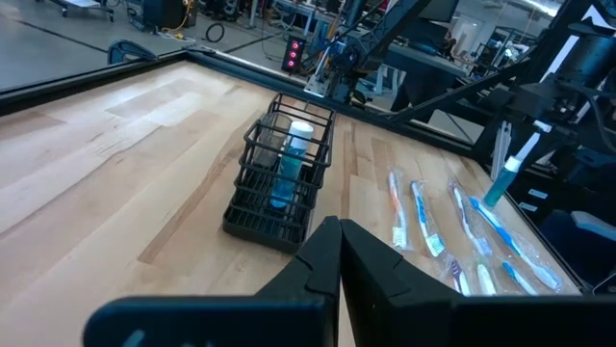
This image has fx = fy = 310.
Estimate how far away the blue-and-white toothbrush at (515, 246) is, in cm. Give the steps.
Real size ≈ 17.3 cm
Edge pixels: (471, 202), (558, 288)
Apparent size = √((558 − 471)² + (288 − 202)²) = 122 px
Depth = focal length × real size / apparent size = 310 × 17.3 / 122 = 44.0 cm
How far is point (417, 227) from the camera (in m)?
0.42
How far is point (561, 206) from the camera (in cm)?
76.3
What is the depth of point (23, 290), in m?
0.22
